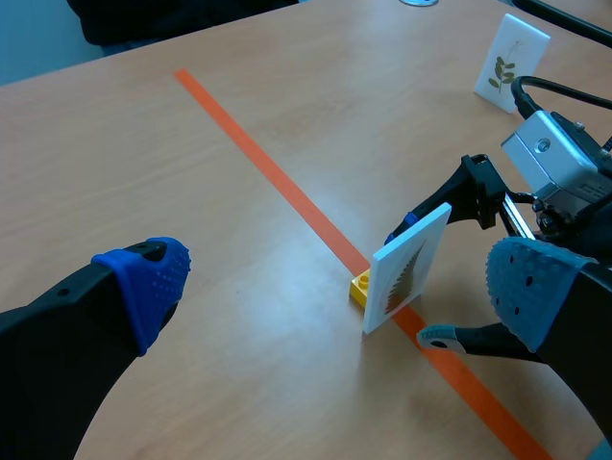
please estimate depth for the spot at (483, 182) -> About 23.7 centimeters.
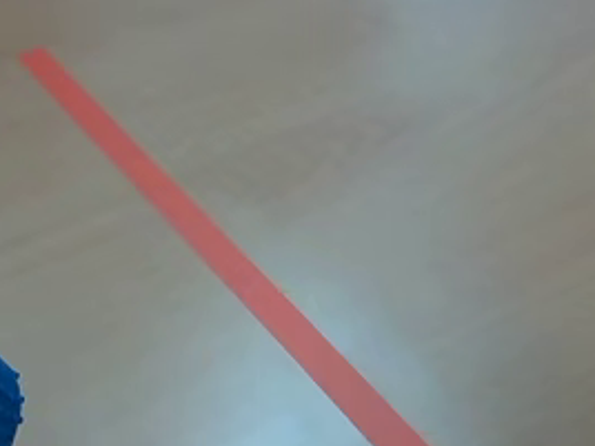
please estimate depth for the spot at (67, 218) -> About 44.0 centimeters.
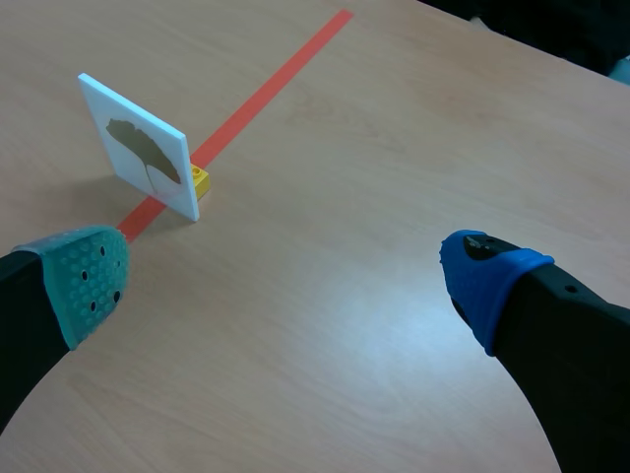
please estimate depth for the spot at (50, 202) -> About 32.6 centimeters.
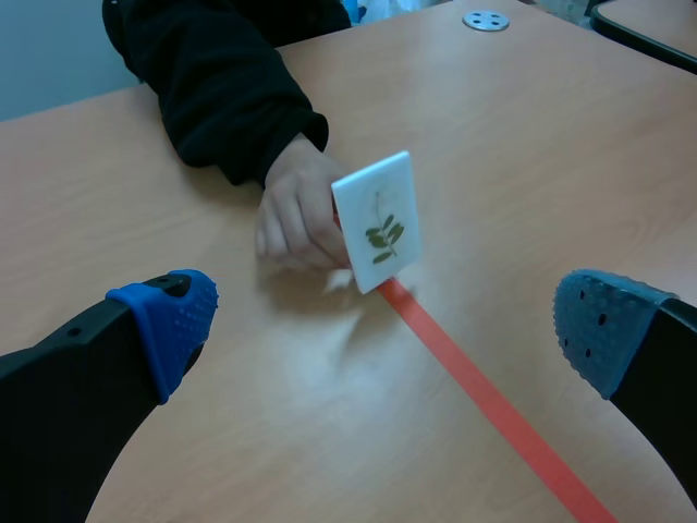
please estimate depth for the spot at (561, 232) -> About 38.1 centimeters.
